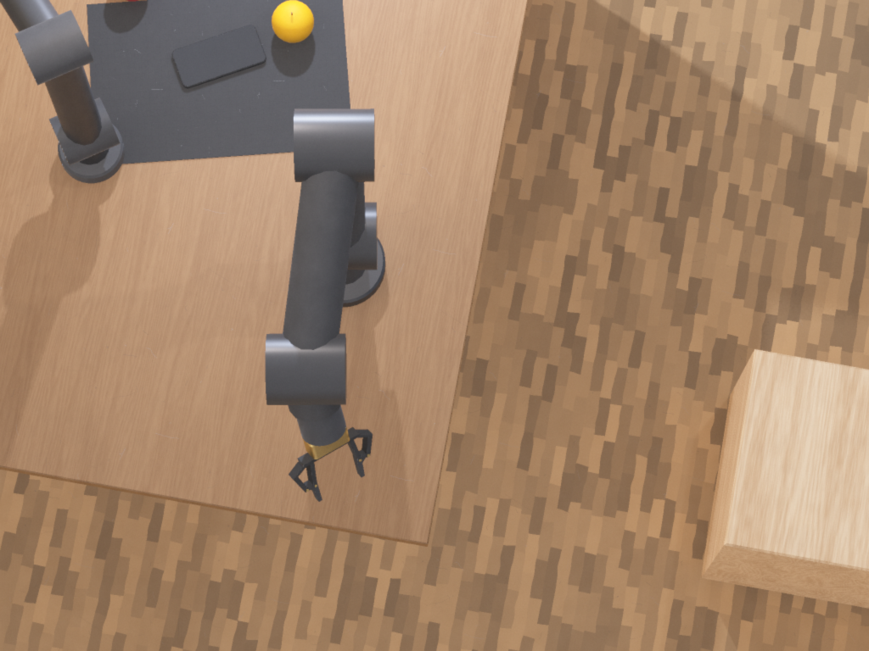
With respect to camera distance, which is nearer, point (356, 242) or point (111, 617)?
point (356, 242)

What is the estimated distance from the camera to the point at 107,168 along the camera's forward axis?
4457 millimetres

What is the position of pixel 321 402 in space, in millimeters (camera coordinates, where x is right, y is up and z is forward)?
(-168, -114, 3995)

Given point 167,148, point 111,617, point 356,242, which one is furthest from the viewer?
point 111,617

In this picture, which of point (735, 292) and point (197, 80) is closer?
point (197, 80)

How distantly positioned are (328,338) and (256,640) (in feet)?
4.41

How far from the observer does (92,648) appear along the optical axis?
5169 millimetres

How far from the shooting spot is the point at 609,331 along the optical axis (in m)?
5.33

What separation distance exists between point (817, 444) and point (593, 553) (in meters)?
0.56

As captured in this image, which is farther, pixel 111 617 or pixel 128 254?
pixel 111 617

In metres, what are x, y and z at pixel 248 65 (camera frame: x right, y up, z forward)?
(-0.312, 0.436, 4.532)

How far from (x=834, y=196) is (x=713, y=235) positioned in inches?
10.17

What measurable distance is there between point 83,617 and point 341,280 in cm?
145.9

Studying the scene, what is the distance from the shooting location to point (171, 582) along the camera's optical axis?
17.065 feet

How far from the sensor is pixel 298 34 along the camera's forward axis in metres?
4.50

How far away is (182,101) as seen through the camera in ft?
14.84

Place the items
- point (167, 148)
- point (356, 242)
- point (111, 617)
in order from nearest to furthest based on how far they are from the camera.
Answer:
point (356, 242) < point (167, 148) < point (111, 617)

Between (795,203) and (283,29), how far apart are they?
1.35 meters

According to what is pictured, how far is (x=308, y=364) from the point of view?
3965mm

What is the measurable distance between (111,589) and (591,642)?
3.047 ft

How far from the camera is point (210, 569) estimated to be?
17.089 ft

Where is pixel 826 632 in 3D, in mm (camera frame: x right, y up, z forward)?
(752, -591, 5191)

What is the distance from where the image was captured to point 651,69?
5.47 m
